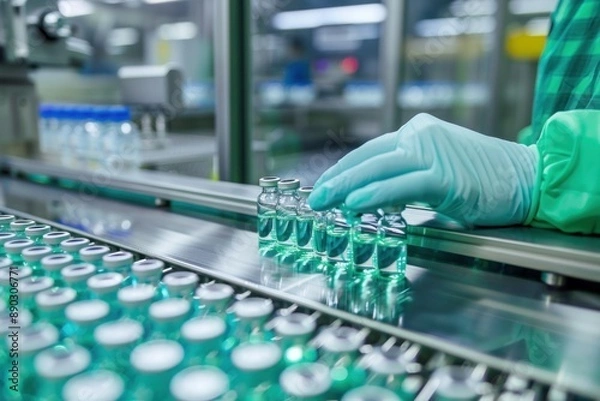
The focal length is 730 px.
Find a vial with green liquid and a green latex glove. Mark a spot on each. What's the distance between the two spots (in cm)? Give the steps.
Vial with green liquid: at (392, 244), depth ≈ 49.5 cm
Green latex glove: at (435, 174), depth ≈ 49.3 cm
Gap across the image ≈ 5.5 cm
Depth gap = 49.5 - 49.3 = 0.2 cm
Distance = √(gap across the image² + depth gap²) = √(5.5² + 0.2²) = 5.5 cm
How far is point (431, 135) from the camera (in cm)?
51.3
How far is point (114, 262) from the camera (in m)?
0.51
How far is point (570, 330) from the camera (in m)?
0.42
